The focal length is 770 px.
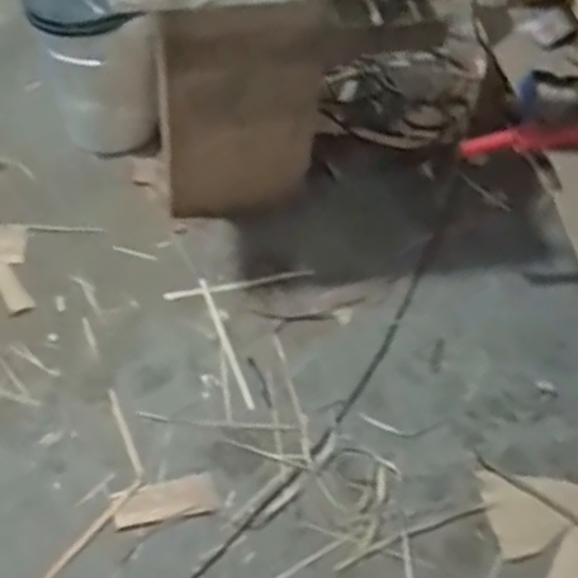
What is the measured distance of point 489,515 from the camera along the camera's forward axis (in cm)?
163.5

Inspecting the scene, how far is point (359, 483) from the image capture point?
5.427ft

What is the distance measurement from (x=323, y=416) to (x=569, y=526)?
541 mm

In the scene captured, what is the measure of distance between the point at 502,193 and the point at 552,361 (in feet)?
2.123

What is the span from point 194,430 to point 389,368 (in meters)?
0.490

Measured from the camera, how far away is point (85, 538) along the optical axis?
5.015 feet

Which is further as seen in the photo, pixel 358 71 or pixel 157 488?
pixel 358 71

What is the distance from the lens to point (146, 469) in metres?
1.628

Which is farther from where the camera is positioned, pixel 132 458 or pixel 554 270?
pixel 554 270

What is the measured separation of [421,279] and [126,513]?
93.1 cm

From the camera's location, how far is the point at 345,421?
68.04 inches

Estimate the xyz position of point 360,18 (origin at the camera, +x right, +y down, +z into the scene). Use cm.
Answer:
(14.8, -59.6, 176.6)

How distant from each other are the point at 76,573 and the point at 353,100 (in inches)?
68.11

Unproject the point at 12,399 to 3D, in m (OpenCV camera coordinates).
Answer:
(-0.665, 0.266, 1.761)

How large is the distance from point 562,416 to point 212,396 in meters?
0.774

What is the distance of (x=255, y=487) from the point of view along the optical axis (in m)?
1.624

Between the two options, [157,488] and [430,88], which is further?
[430,88]

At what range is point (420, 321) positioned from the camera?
6.351 ft

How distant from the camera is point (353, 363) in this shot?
1874 mm

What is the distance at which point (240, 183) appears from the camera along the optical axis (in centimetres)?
206.1

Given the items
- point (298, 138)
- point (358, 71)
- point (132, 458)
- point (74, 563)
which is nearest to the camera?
point (74, 563)

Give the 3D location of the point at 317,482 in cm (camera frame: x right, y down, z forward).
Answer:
(5.4, 41.5, 164.4)

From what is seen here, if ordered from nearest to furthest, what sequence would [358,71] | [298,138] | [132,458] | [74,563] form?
[74,563], [132,458], [298,138], [358,71]
